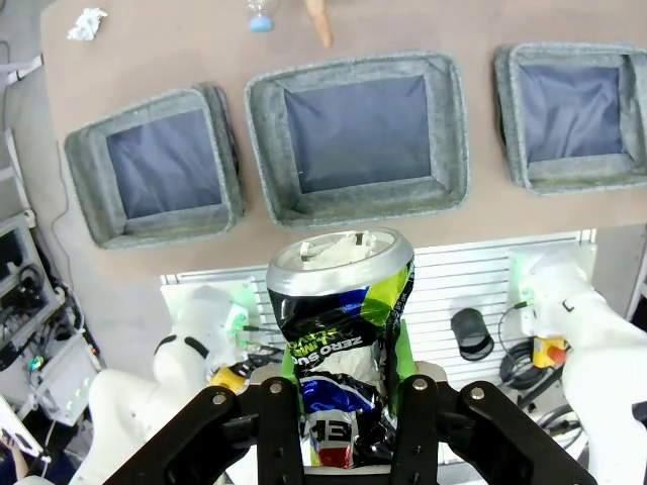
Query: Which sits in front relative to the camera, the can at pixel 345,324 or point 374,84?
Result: can at pixel 345,324
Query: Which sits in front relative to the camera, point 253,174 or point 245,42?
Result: point 245,42
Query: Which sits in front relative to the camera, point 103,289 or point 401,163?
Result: point 401,163
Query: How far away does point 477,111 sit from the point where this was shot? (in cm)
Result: 50.0
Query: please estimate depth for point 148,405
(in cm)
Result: 51.0
